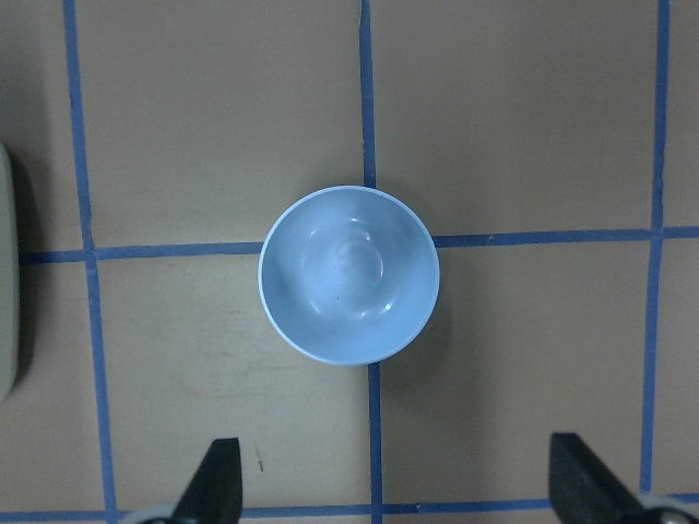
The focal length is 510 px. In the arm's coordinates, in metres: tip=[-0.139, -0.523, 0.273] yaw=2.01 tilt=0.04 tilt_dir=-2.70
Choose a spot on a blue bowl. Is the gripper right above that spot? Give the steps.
Blue bowl: at (347, 275)
Going straight down, the gripper lands at: (369, 309)
Offset right in the picture ≈ -0.017 m
Offset up in the picture ≈ 0.029 m
Picture right, in the arm's axes = (cos(yaw), sin(yaw)) = (cos(2.01), sin(2.01)) = (-0.425, 0.905)
Picture up, in the arm's axes = (-sin(yaw), cos(yaw)) = (-0.905, -0.425)
Move = offset right × picture right + offset up × picture up = -0.017 × (-0.425, 0.905) + 0.029 × (-0.905, -0.425) = (-0.019, -0.028) m
Goal = tip + move = (-0.139, -0.523) + (-0.019, -0.028) = (-0.158, -0.551) m
Length of the move = √((-0.019)² + (-0.028)²) = 0.034 m
Lined up (within 0.02 m)? 0.034 ≥ 0.02, so no
